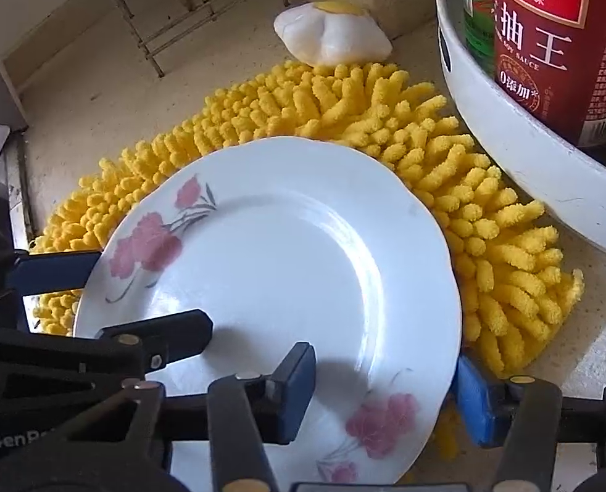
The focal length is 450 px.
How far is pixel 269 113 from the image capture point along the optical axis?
237 millimetres

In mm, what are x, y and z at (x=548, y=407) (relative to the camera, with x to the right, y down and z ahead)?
(46, 32, 76)

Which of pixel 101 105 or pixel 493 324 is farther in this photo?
pixel 101 105

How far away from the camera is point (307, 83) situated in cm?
24.1

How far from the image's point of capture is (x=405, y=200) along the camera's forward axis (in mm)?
180

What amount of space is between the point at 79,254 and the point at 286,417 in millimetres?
159

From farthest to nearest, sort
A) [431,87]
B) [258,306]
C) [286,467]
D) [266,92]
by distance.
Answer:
[266,92]
[431,87]
[258,306]
[286,467]

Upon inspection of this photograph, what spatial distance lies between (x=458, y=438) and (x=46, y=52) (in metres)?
0.543

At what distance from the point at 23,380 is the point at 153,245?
0.121m

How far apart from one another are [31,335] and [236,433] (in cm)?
8.8

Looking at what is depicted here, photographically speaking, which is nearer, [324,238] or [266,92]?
[324,238]

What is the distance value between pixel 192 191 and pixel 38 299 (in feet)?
0.399

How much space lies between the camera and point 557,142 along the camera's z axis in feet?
0.458

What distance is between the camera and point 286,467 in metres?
0.139

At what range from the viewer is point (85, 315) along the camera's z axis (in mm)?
207

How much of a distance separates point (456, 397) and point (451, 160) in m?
0.105

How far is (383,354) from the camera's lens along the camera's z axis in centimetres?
15.9

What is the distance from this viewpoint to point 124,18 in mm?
416

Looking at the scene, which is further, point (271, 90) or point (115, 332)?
point (271, 90)

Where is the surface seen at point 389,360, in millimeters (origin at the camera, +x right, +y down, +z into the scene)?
(30, 40, 156)

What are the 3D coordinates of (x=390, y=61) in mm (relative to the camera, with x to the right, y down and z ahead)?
(52, -114, 265)

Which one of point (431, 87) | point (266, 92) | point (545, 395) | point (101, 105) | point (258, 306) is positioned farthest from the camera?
point (101, 105)

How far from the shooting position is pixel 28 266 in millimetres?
188
